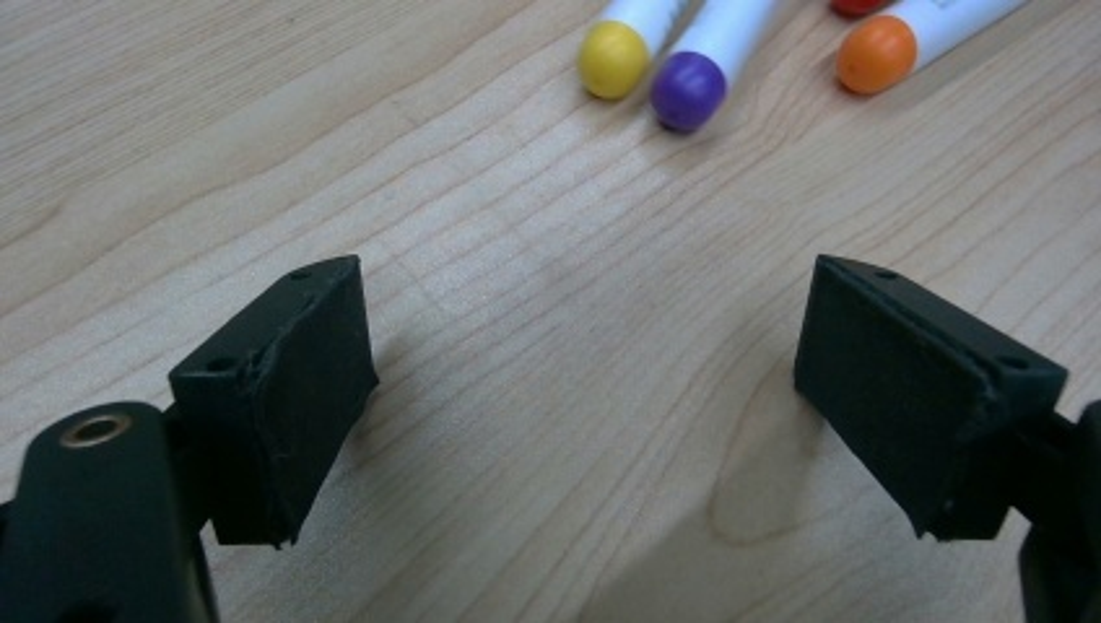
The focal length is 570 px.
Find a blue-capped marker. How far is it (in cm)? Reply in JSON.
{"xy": [717, 45], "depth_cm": 11.7}
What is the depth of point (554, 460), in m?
0.095
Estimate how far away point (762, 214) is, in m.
0.115
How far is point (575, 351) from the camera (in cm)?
10.3
